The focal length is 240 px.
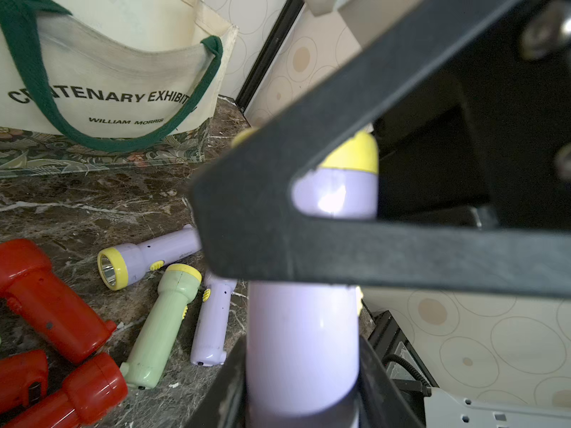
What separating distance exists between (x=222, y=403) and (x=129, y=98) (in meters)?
0.289

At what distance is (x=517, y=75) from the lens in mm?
43

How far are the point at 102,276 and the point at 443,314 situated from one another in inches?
24.37

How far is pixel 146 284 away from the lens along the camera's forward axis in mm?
316

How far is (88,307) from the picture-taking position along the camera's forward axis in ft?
0.814

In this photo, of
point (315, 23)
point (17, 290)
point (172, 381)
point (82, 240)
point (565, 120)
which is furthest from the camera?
point (315, 23)

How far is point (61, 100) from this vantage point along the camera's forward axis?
0.233 m

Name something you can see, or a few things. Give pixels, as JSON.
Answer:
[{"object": "lilac flashlight", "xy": [302, 345]}]

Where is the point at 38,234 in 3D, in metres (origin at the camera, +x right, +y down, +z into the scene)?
(-0.273, 0.021, 0.282)

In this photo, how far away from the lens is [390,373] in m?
0.366

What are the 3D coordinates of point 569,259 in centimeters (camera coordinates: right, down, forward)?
(4.5, 0.7, 3.5)

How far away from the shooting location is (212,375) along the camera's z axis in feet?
0.980

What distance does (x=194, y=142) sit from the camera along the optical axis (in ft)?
1.480

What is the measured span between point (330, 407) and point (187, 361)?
0.287m

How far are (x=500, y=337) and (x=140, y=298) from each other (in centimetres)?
63.6

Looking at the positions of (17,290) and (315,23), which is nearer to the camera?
(17,290)

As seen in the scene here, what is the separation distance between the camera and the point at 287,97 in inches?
27.52

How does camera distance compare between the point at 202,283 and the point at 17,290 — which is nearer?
the point at 17,290
